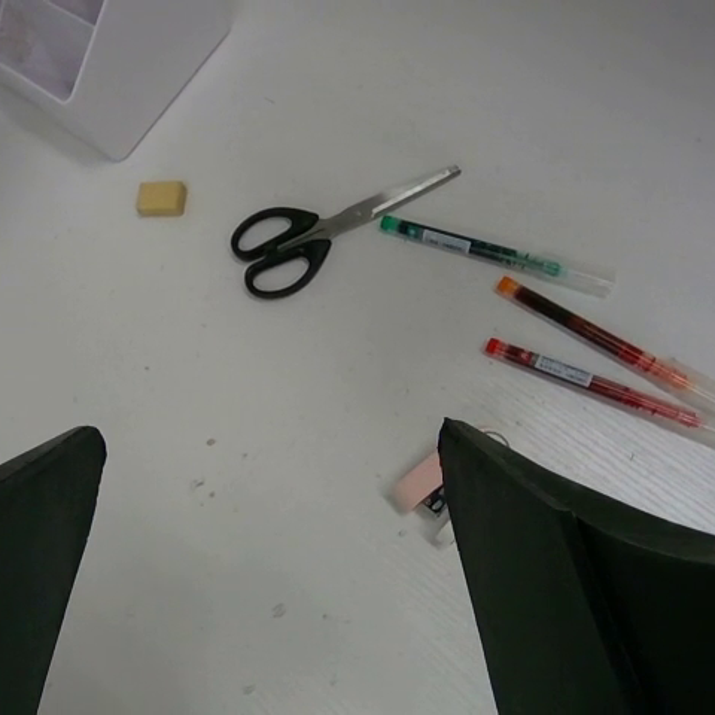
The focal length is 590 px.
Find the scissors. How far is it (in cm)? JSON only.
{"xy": [309, 237], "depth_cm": 38.8}
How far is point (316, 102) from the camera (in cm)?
42.1
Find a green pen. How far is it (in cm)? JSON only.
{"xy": [580, 276], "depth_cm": 34.3}
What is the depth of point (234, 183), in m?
0.420
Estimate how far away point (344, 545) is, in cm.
33.7
